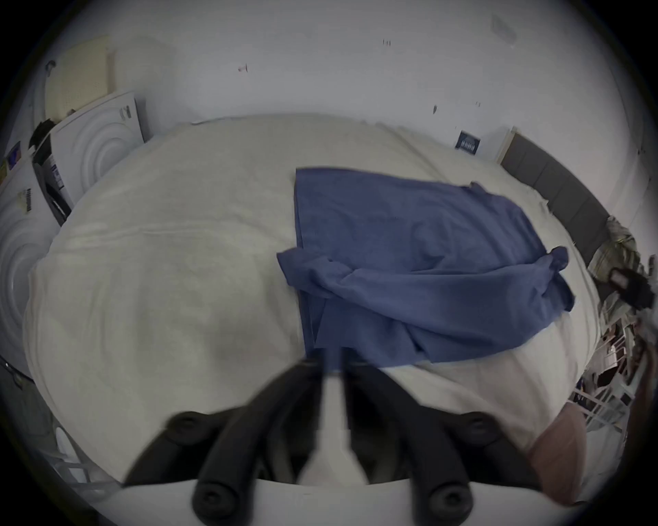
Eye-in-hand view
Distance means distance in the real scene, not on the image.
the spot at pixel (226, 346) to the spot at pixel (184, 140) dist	673 mm
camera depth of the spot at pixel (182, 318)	148 mm
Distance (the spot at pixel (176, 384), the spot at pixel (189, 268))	121 mm
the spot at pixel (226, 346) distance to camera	143 mm
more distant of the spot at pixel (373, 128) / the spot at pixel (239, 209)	The spot at pixel (373, 128)
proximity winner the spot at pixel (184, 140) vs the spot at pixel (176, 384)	The spot at pixel (176, 384)
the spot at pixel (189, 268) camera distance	179 mm
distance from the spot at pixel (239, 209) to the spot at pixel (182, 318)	158 mm
